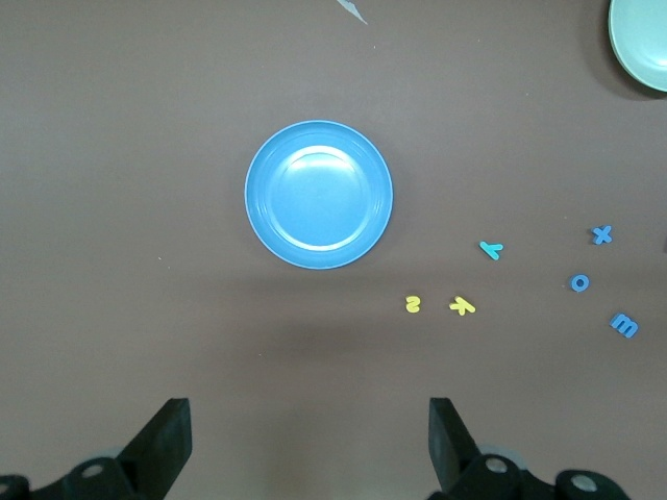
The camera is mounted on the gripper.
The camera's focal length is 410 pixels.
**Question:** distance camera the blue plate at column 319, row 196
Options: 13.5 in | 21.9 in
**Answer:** 21.9 in

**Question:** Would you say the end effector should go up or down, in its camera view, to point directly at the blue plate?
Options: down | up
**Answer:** up

